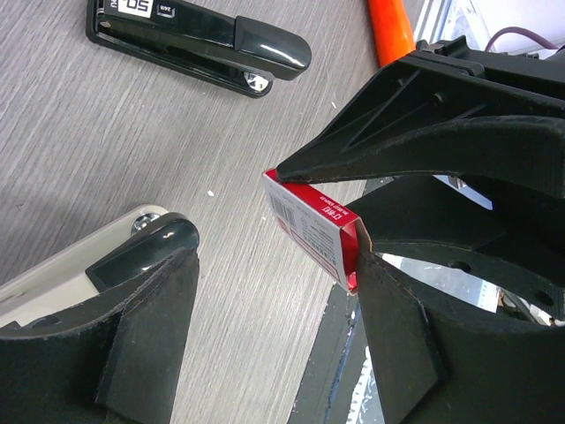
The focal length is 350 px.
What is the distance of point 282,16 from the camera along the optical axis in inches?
13.13

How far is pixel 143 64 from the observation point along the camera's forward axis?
250 mm

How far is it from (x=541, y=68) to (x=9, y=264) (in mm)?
276

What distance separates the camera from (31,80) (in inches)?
8.13

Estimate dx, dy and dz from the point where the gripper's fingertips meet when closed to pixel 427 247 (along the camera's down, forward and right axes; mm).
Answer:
(-3, 8, 69)

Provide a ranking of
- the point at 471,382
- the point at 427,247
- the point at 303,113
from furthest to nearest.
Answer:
the point at 303,113, the point at 427,247, the point at 471,382

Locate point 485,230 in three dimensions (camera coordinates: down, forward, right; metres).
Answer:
(0.007, 0.147, 0.087)

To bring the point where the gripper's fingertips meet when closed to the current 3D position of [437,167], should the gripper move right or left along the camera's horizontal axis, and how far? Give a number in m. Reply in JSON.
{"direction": "right", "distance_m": 0.059}

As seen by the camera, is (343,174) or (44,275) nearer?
(343,174)

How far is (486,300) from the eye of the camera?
29.11 inches

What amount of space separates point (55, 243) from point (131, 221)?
48 mm

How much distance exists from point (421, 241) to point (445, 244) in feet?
0.034

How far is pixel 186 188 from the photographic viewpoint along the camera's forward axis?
0.908 feet

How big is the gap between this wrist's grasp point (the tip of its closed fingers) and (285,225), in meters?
0.040

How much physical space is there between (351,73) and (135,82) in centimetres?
25.8

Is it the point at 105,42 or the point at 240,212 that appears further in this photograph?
the point at 240,212

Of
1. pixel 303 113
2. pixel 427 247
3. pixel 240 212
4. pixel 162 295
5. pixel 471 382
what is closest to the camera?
pixel 471 382

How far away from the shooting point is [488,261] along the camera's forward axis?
0.140 meters

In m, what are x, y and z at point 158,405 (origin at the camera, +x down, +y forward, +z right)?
(0.056, 0.100, -0.037)

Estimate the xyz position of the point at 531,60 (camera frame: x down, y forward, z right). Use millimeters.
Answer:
(-55, 122, 88)

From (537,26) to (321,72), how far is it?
1.797 feet

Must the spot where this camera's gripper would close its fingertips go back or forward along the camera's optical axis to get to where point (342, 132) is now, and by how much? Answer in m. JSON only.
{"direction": "forward", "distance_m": 0.020}

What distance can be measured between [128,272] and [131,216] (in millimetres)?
66

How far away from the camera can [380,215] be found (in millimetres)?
179

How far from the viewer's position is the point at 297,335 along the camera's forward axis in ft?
1.209

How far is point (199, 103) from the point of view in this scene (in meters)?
0.280

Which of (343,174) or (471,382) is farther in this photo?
(343,174)
